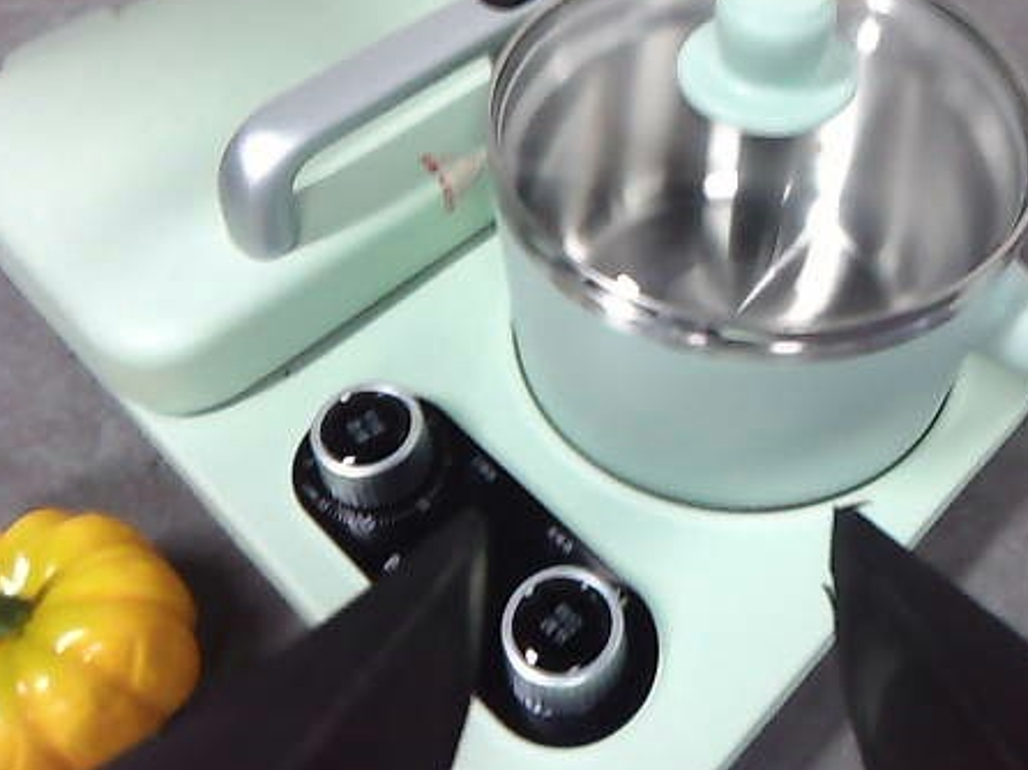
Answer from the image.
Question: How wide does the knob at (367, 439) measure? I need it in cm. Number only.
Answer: 3.4

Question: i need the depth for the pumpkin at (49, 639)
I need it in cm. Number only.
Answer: 29.4

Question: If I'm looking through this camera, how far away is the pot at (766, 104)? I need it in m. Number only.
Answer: 0.275

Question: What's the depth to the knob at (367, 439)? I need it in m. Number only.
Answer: 0.310

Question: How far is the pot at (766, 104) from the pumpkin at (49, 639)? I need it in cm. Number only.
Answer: 24.9

